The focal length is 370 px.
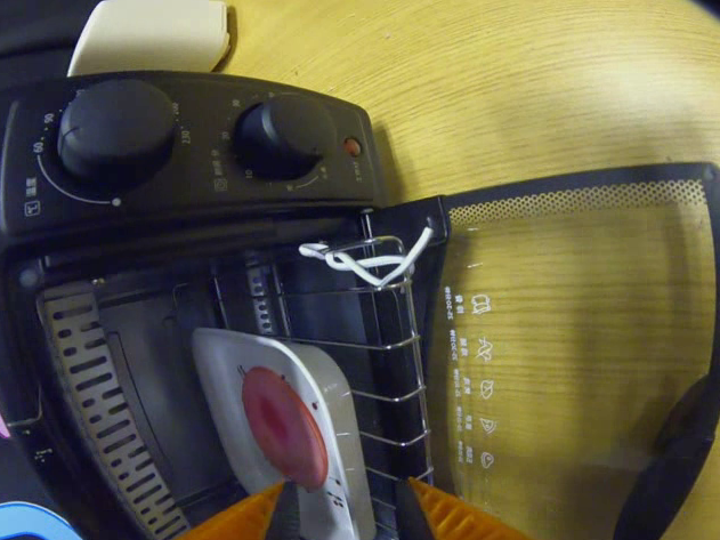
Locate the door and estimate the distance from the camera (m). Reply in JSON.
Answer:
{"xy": [588, 354], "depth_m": 0.142}

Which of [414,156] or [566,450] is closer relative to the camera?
[566,450]

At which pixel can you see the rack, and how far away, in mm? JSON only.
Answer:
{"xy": [394, 367], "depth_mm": 162}

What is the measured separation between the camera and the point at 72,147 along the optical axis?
0.073m

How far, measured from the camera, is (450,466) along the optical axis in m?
0.197

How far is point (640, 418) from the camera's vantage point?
0.404ft

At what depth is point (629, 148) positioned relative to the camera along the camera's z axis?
12.5cm

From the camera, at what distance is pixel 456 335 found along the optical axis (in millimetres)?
186

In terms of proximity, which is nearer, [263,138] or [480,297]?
[263,138]

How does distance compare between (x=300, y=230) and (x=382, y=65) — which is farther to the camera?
(x=382, y=65)

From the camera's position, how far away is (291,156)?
12.6cm

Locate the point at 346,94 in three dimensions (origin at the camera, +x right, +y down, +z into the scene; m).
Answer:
(-0.008, -0.136, 0.225)

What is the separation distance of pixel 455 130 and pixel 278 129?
105 mm

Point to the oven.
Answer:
(176, 284)

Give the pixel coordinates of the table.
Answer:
[519, 46]

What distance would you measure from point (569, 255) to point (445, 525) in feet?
0.430

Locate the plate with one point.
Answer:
(290, 435)

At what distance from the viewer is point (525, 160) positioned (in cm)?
16.1

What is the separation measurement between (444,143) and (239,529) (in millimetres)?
217

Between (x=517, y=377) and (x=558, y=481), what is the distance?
0.249 ft

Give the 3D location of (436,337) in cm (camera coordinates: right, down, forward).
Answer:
(4.1, 4.0, 19.3)

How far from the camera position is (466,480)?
0.624ft
